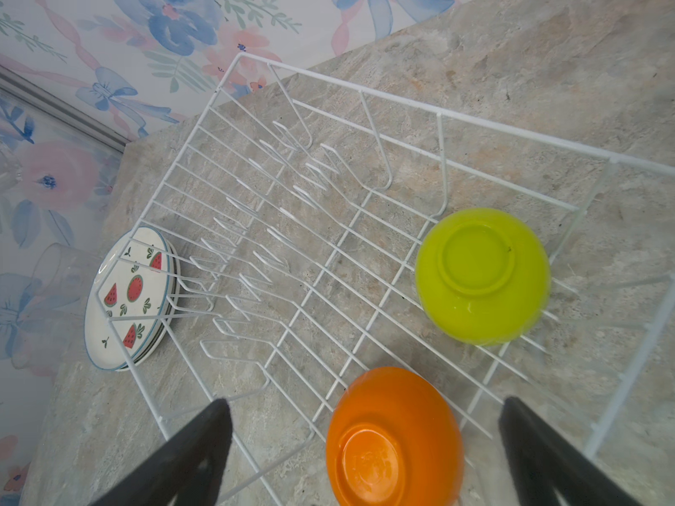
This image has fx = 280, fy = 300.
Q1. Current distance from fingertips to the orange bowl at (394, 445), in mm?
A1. 127 millimeters

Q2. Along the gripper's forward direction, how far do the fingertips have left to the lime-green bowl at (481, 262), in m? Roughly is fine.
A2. 0.12 meters

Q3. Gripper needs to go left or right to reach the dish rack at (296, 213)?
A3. Left

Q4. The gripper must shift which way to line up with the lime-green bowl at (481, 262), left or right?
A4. Right

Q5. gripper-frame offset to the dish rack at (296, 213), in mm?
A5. 93 millimeters to the left, 45 millimeters down, 318 millimeters forward

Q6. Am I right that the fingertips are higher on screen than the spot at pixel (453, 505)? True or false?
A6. True

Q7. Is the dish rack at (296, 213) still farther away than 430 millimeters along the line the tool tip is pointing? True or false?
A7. False

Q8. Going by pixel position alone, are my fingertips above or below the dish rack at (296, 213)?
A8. Below

